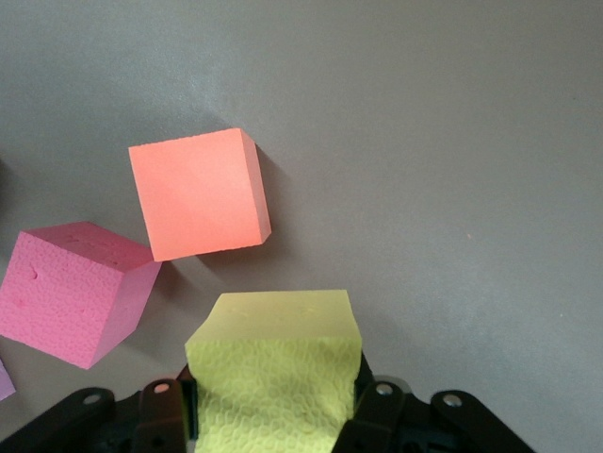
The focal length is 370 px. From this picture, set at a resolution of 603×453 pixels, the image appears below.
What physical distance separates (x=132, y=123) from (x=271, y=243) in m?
0.125

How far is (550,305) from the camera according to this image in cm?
25.7

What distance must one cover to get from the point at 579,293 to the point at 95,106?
0.360m

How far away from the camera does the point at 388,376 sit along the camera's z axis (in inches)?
10.30

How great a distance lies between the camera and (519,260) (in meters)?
0.254

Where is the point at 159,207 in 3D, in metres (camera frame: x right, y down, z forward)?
(-0.076, -0.012, 0.192)

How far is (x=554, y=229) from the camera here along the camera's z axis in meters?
0.252

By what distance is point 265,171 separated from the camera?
0.249 metres

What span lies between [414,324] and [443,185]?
99 mm

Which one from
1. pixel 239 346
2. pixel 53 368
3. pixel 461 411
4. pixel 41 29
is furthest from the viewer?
pixel 53 368

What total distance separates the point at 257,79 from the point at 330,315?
173 millimetres

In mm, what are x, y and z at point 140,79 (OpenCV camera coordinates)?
(-110, -101, 243)

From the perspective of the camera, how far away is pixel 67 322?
0.197 m

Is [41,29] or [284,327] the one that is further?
[41,29]

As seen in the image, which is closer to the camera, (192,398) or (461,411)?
(461,411)

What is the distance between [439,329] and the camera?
0.848 ft

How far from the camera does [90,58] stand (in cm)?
24.2
